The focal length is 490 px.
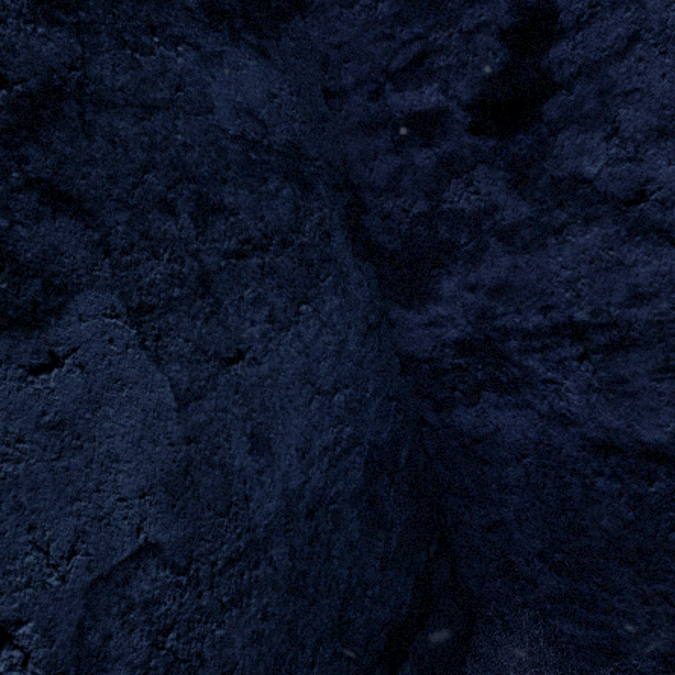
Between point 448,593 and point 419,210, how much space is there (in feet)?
6.36

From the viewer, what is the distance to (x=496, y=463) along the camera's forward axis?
2290 millimetres

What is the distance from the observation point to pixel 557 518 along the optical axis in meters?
2.17

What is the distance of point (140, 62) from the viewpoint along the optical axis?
158cm

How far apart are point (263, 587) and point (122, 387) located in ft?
2.71

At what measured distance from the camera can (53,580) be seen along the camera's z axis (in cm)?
123

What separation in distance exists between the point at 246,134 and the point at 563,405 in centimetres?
169

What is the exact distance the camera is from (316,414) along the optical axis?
1.96 meters

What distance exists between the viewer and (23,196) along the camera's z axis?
4.22 feet

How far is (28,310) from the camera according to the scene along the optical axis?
1.26 meters

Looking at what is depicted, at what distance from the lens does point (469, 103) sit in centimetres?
189

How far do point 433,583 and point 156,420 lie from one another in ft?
5.54

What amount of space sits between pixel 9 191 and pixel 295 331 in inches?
39.0

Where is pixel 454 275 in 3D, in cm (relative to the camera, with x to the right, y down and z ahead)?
(53, -28, 214)

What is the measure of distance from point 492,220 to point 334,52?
1.07 m

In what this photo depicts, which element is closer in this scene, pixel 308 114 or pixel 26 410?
pixel 26 410

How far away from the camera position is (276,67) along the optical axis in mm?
2054

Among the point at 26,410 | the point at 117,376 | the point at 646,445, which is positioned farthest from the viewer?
the point at 646,445

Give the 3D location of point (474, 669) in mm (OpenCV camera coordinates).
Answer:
(720, 1732, 2517)

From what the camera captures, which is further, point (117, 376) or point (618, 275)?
point (618, 275)

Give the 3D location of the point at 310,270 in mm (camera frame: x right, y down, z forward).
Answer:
(-107, -280, 2041)

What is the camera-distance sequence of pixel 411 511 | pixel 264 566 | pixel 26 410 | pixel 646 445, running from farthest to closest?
1. pixel 411 511
2. pixel 646 445
3. pixel 264 566
4. pixel 26 410

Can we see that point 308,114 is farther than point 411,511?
No
